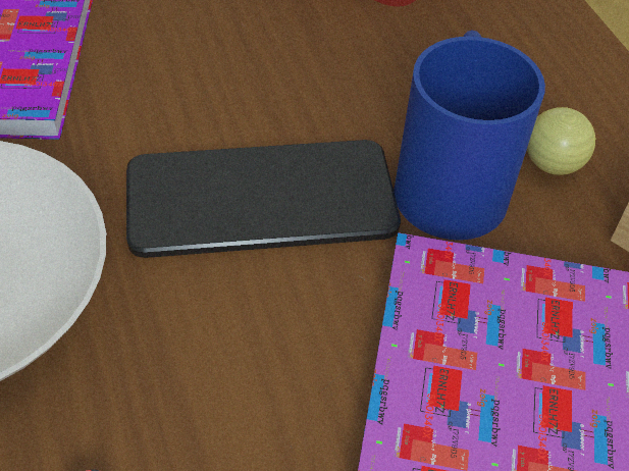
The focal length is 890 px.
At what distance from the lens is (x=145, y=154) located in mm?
526

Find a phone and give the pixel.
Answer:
[259, 198]

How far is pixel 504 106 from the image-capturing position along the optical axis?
1.633 feet

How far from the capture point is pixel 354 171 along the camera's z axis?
20.62 inches

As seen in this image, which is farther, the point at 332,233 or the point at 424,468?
the point at 332,233

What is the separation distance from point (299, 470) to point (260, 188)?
0.556ft

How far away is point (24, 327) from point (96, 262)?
0.172 ft

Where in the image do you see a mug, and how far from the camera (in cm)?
[459, 152], 45.2 cm

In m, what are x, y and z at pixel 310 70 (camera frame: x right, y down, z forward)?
(-0.003, -0.109, 0.591)

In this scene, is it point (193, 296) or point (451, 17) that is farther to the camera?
point (451, 17)

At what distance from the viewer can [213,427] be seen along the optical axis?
427mm

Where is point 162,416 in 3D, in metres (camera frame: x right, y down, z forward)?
(-0.073, 0.087, 0.429)

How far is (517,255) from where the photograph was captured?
471 mm

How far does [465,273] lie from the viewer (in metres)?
0.462

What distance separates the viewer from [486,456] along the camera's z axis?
1.308ft

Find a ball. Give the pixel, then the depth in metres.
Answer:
(561, 141), 0.511 metres

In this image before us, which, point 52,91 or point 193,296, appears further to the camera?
point 52,91

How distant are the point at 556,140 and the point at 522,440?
188 millimetres

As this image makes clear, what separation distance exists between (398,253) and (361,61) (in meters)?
0.181

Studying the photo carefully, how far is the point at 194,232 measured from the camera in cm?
49.0
